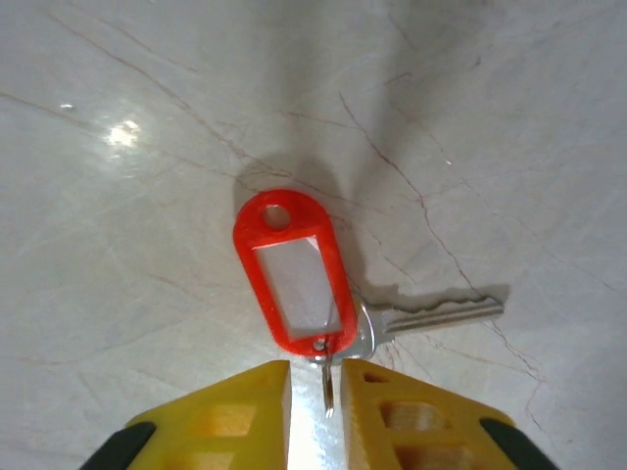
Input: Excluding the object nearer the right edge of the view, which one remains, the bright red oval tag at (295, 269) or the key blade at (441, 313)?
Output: The bright red oval tag.
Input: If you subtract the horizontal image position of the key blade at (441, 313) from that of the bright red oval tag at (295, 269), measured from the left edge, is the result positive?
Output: No.
